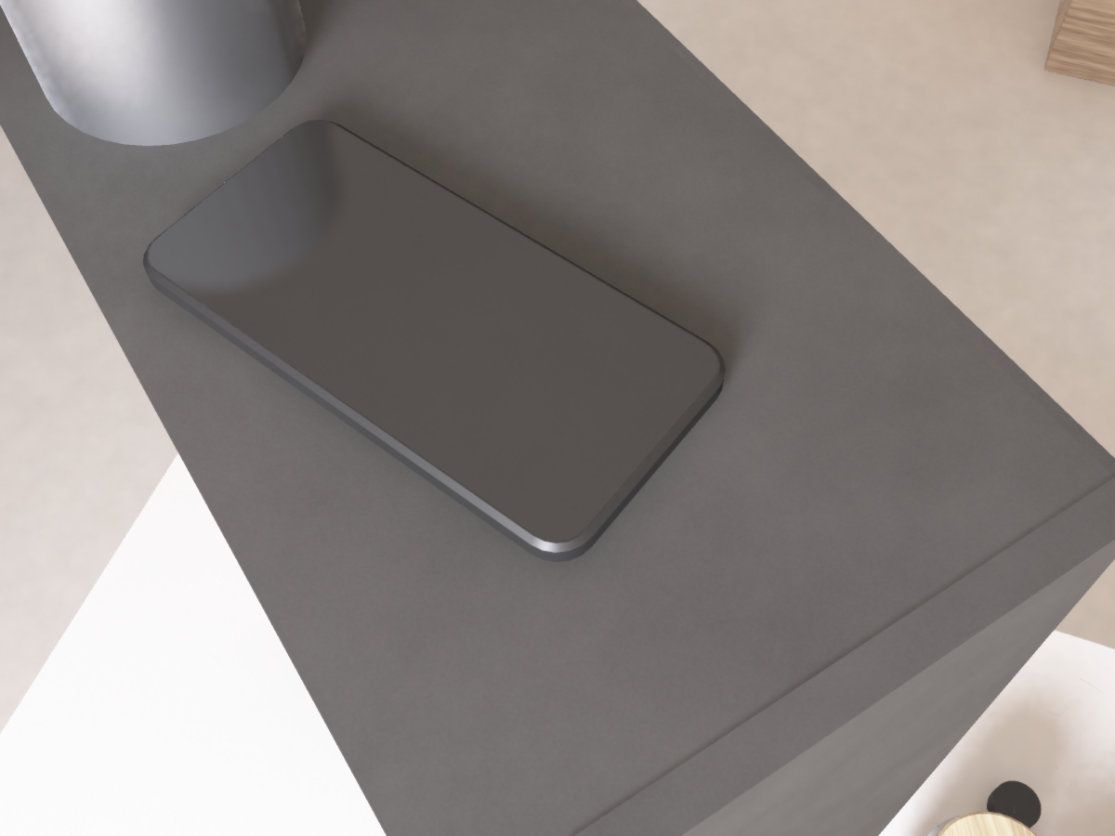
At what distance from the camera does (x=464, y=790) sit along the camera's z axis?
0.809 feet

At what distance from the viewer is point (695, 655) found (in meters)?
0.262

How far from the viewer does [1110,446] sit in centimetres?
210.6

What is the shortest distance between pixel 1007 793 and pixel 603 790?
720 millimetres

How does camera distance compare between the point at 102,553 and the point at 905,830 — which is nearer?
the point at 905,830

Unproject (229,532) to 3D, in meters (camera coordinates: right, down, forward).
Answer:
(-0.077, 0.027, 0.280)

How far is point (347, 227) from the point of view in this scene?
32.0cm

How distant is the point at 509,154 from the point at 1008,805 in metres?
0.710

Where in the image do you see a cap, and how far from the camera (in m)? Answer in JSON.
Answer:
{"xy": [1016, 803], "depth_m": 0.859}

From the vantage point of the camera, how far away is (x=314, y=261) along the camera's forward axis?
0.313m

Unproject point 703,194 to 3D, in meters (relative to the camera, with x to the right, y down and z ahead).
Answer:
(0.041, -0.063, 0.335)

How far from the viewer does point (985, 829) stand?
0.727 metres

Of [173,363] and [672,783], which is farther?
[173,363]

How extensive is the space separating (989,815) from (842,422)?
53.8 centimetres

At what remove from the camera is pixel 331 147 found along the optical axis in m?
0.336

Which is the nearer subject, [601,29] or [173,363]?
[173,363]

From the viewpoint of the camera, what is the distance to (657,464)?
0.283 metres

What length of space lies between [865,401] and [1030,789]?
26.93 inches
